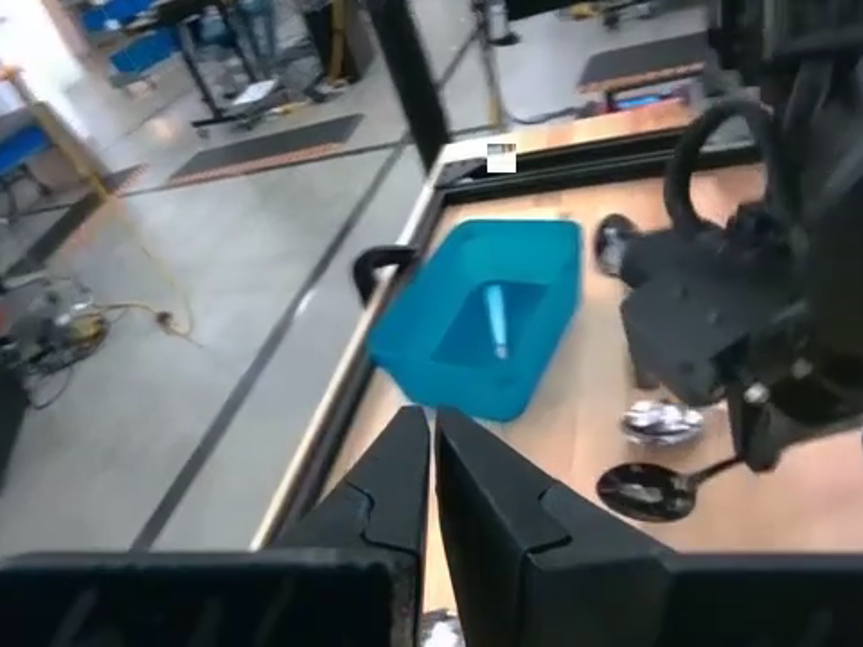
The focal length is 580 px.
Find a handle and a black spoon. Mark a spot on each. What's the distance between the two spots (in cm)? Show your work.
Handle: pixel (378, 257), depth ≈ 63.0 cm
Black spoon: pixel (646, 491), depth ≈ 35.7 cm
Difference across the image ≈ 24.2 cm
Depth difference = 63.0 - 35.7 = 27.3 cm
Straight-line distance = √(difference across the image² + depth difference²) = √(24.2² + 27.3²) = 36.5 cm
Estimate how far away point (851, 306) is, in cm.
16.4
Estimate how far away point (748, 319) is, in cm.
21.2
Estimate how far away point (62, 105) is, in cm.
496.3
